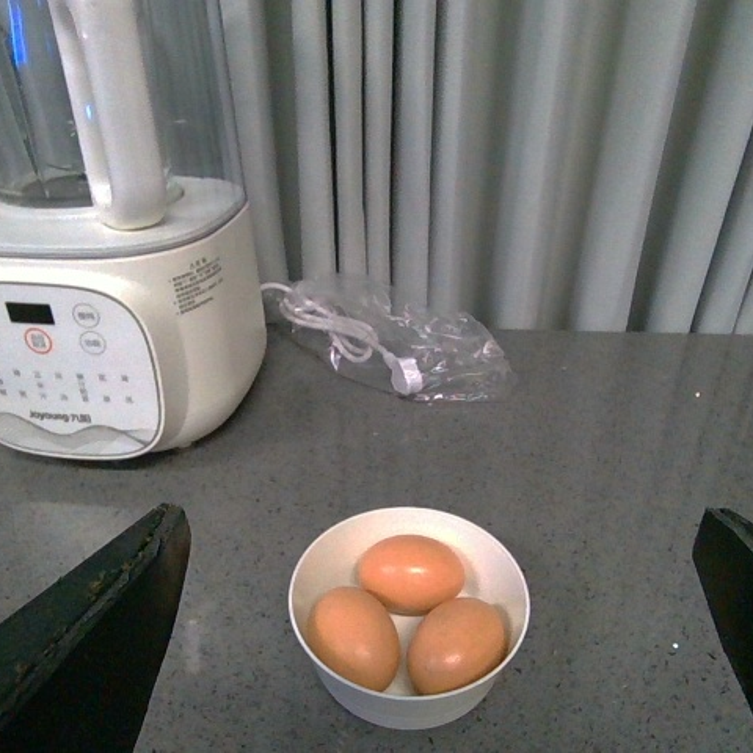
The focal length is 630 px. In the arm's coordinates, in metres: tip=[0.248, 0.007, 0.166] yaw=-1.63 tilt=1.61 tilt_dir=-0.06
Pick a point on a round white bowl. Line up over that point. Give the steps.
Round white bowl: at (407, 698)
Spot straight below the gripper: below the picture
Gap right in the picture ≈ -0.001 m
Gap up in the picture ≈ 0.091 m
Picture right, in the arm's axes = (cos(yaw), sin(yaw)) = (cos(-1.63), sin(-1.63)) = (-0.059, -0.998)
Picture up, in the arm's axes = (-sin(yaw), cos(yaw)) = (0.998, -0.059)
Move = gap right · picture right + gap up · picture up = -0.001 · (-0.059, -0.998) + 0.091 · (0.998, -0.059) = (0.091, -0.004) m
Target = tip + move = (0.248, 0.007) + (0.091, -0.004) = (0.339, 0.003) m
Length of the move = √(0.091² + (-0.004)²) = 0.091 m
Lined up to begin with (within 0.02 m)? 0.091 ≥ 0.02, so no
